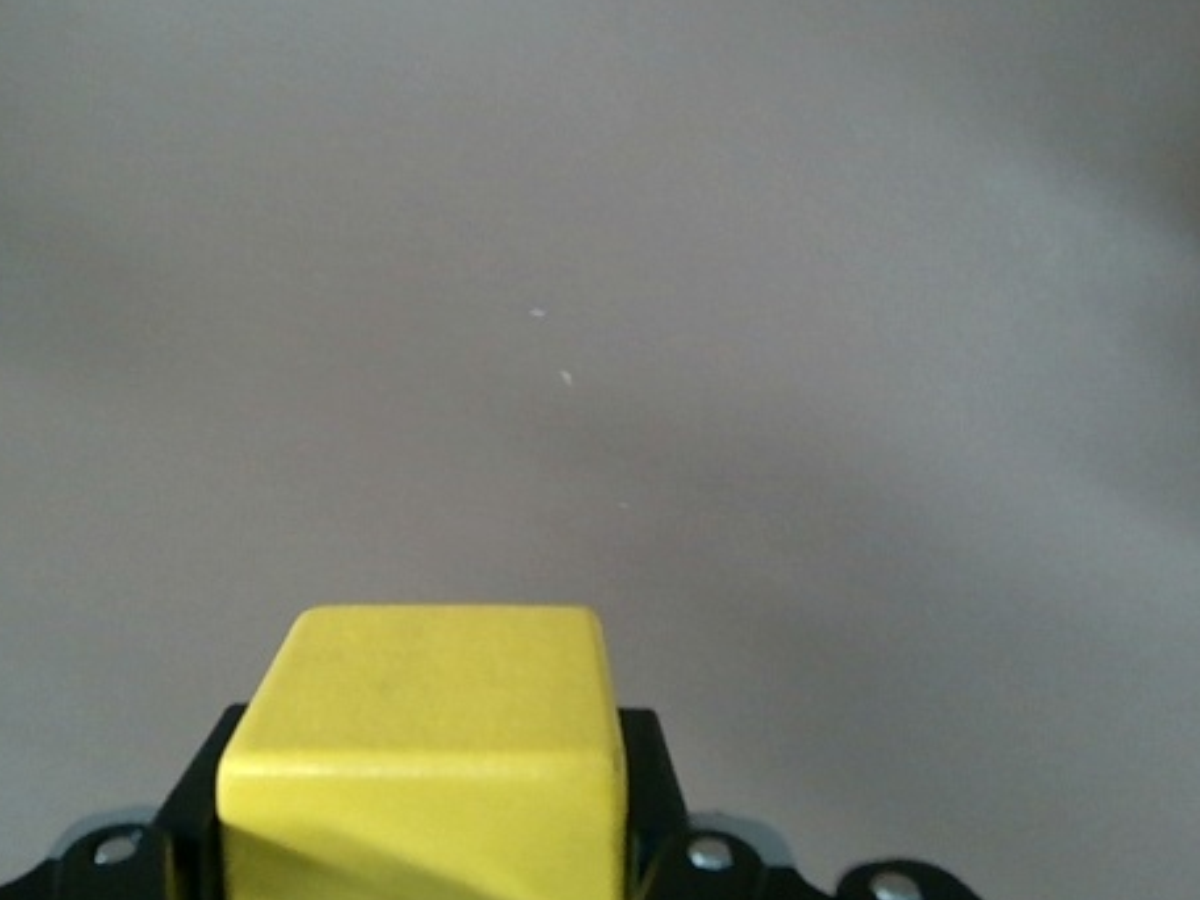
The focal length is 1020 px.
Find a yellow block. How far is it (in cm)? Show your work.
Pixel: (422, 782)
Edges: (219, 813), (625, 813)
Size in pixels = 625 - 219 = 406 px
Real size ≈ 4.8 cm
Distance from the camera = focal length * real size / size in pixels = 1020 * 4.8 / 406 = 12.1 cm
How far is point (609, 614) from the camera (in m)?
0.451
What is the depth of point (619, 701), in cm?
46.2
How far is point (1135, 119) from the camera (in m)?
0.386
